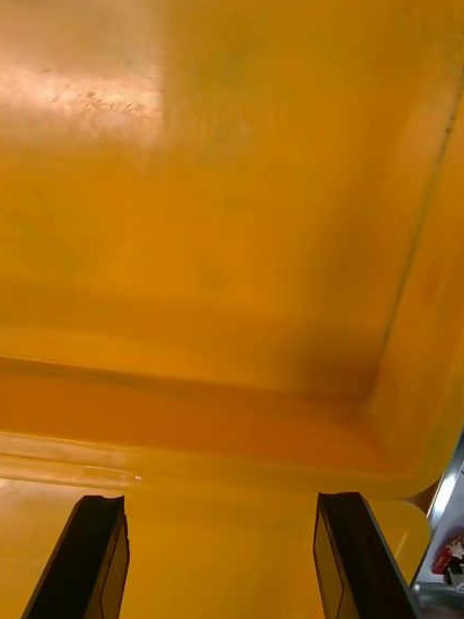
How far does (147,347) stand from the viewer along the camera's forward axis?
27.0cm

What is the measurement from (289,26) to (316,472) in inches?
9.06

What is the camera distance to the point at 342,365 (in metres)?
0.277

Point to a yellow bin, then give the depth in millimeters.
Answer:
[238, 210], 243 millimeters

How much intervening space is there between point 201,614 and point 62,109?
1.270 feet

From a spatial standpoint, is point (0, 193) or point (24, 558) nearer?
point (0, 193)

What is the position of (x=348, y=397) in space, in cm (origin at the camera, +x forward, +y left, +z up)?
(28.5, -7.8, -5.9)

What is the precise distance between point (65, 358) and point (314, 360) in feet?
0.524

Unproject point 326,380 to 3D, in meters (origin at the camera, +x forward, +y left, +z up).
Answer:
(0.280, -0.062, -0.047)

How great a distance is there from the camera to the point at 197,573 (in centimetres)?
33.4

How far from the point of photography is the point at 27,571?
33.0cm

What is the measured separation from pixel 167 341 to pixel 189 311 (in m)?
0.025

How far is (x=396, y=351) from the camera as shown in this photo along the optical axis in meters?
0.261

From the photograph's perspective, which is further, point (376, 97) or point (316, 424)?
point (316, 424)

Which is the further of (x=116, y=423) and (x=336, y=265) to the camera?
(x=336, y=265)

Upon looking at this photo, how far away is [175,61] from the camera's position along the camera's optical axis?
0.711 ft

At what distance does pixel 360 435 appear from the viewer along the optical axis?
25.8 centimetres

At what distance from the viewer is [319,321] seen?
0.875ft
